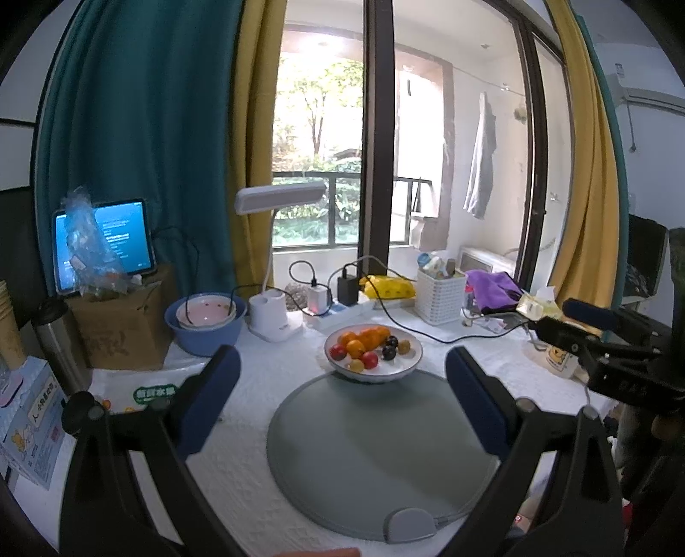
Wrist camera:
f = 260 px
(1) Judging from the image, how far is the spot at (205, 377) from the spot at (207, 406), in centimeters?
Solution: 1.1 cm
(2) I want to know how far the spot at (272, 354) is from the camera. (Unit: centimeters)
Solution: 47.2 cm
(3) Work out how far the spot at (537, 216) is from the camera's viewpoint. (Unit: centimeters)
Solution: 92.6 cm
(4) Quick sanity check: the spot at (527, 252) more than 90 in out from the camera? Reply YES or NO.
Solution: NO
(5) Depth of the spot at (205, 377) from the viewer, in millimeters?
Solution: 83 mm
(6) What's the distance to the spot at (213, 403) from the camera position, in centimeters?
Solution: 8.3 cm
